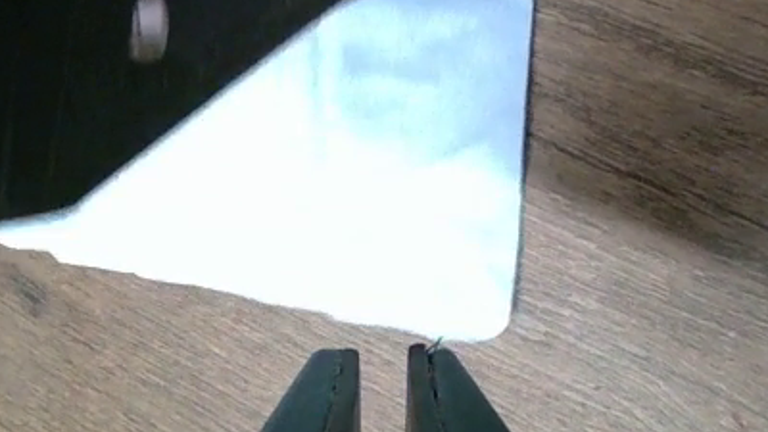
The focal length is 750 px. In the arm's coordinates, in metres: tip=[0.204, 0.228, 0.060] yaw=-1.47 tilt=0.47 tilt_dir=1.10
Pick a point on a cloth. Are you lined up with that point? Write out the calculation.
Cloth: pixel (373, 162)
Where the gripper would land: (485, 261)
Offset right in the picture ≈ -0.022 m
Offset up in the picture ≈ 0.017 m
Picture right, in the arm's axes = (cos(yaw), sin(yaw)) = (cos(-1.47), sin(-1.47)) = (0.101, -0.995)
Picture up, in the arm's axes = (-sin(yaw), cos(yaw)) = (0.995, 0.101)
Move = offset right × picture right + offset up × picture up = -0.022 × (0.101, -0.995) + 0.017 × (0.995, 0.101) = (0.015, 0.024) m
New position = tip + move = (0.204, 0.228) + (0.015, 0.024) = (0.219, 0.252) m
Length of the move = √(0.015² + 0.024²) = 0.028 m
Lined up (within 0.02 m)? 0.028 ≥ 0.02, so no
